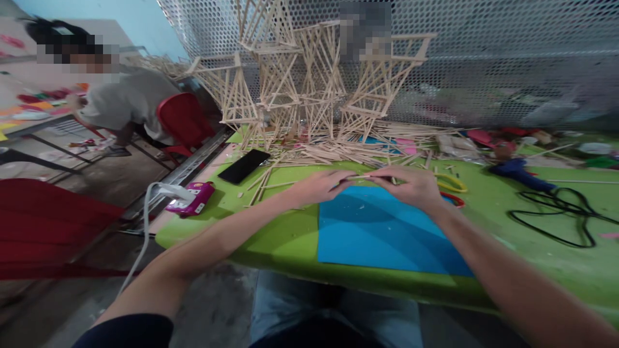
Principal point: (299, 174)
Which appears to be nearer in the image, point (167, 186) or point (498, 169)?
point (167, 186)

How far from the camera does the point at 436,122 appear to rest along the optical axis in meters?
0.572

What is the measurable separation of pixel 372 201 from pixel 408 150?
0.286m

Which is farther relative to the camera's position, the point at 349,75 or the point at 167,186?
the point at 349,75

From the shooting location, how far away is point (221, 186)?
407 mm

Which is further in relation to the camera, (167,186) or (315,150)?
(315,150)

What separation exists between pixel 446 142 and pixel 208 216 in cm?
74.6

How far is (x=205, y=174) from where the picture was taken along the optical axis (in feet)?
1.475

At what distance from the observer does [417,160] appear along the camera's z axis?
45.1 cm

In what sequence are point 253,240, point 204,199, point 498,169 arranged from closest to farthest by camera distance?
point 253,240 < point 204,199 < point 498,169

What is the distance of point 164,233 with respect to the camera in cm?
31.5

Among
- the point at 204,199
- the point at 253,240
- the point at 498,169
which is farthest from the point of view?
the point at 498,169

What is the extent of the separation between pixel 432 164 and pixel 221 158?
25.46 inches

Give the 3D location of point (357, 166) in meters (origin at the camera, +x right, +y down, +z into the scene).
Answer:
(0.168, -0.029, 0.439)

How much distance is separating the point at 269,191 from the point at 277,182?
4.4 centimetres

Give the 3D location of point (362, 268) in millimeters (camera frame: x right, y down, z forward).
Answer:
(109, 215, 261)

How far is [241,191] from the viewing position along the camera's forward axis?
1.287 feet

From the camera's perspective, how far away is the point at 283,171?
17.43 inches

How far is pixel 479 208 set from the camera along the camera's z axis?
1.097 feet

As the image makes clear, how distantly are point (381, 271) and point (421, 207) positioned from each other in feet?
0.519

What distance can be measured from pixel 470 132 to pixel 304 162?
0.599 metres

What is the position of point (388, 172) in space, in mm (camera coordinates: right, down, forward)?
(153, -4, 261)

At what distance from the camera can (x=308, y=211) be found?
0.339 meters
